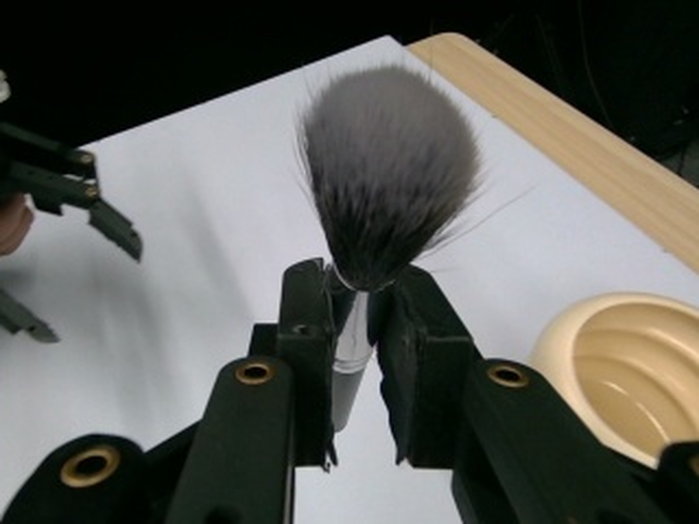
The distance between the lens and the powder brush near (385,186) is 71 mm.
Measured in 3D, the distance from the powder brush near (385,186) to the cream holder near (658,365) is 263 mm.
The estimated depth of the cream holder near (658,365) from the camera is 269 mm.
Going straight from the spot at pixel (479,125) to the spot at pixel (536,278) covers 186 mm.
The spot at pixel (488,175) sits 440 mm from the camera.
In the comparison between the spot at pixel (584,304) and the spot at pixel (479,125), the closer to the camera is the spot at pixel (584,304).
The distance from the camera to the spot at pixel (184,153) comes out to 486 mm.
